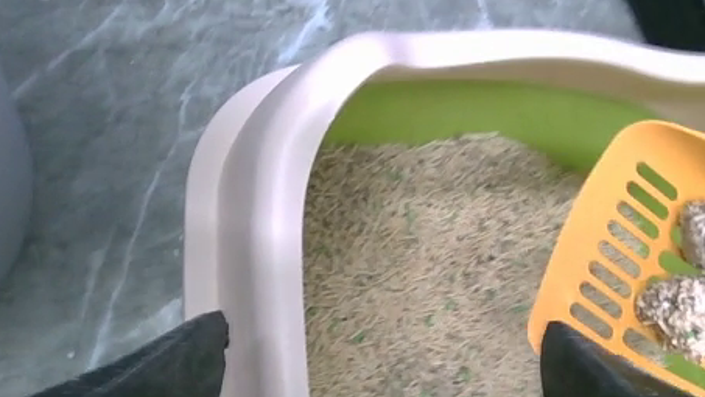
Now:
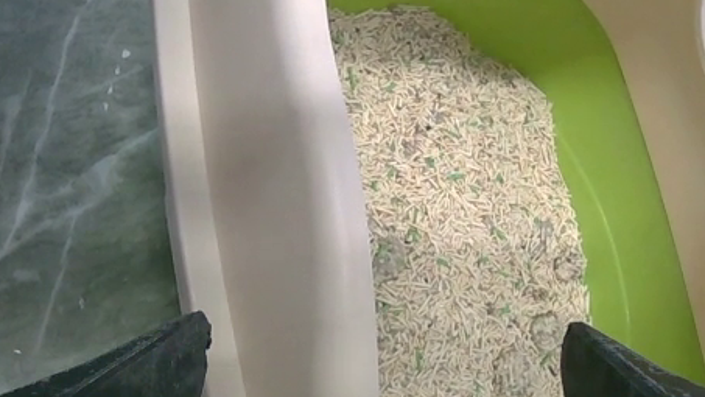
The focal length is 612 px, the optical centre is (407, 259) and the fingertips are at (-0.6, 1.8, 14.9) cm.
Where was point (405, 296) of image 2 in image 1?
out of view
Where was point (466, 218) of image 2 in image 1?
[525, 354]
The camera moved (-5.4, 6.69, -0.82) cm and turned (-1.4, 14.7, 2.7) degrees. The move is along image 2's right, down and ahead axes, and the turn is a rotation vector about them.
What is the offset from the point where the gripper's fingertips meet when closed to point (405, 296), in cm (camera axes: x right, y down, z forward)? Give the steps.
In image 1: out of view, so can't triangulate
Estimated depth ≈ 32.4 cm
Right of the camera = (x − centre x) × depth ÷ focal length = (405 − 407) × 32.4 ÷ 612 = -0.1 cm
Down from the camera = (y − centre y) × depth ÷ focal length = (296 − 259) × 32.4 ÷ 612 = 2.0 cm
From the fingertips = (right, down, depth) − fingertips = (-0.1, 2.0, 32.4) − (-0.6, 1.8, 14.9) = (0.5, 0.2, 17.5) cm
Between the fingers? no
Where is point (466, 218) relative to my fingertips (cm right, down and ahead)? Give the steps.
In image 1: (525, 354)
Lens distortion: small
Corrected for the turn = (525, 354) rotated by (1.4, -14.7, -2.7) degrees = (370, 335)
Shift in y = 335 − 218 = 117 px
Pixels from centre = 335 − 259 = 76 px
Depth = (focal length × move down − pixels from centre × move ahead) ÷ shift = (612 × 6.69 − 76 × (-0.82)) ÷ 117 = (4094.28 − (-62.32)) ÷ 117 = 4156.6 ÷ 117 = 35.5 cm
Right of the camera = (x − centre x) × depth ÷ focal length = (466 − 407) × 35.5 ÷ 612 = 3.4 cm
Down from the camera = (y − centre y) × depth ÷ focal length = (218 − 259) × 35.5 ÷ 612 = -2.4 cm
From the fingertips = (right, down, depth) − fingertips = (3.4, -2.4, 35.5) − (-0.6, 1.8, 14.9) = (4.0, -4.2, 20.6) cm
Between the fingers? no
